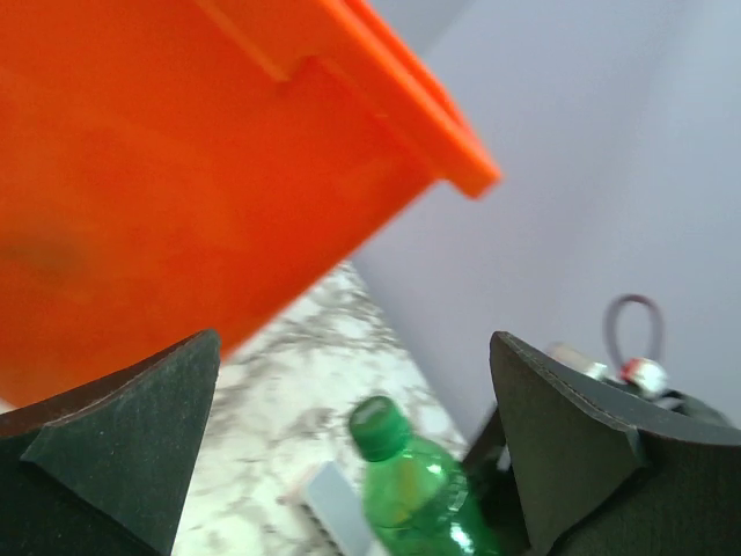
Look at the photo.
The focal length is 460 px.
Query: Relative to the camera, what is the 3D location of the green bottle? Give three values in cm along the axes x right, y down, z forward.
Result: [2.4, 11.7, 23.5]
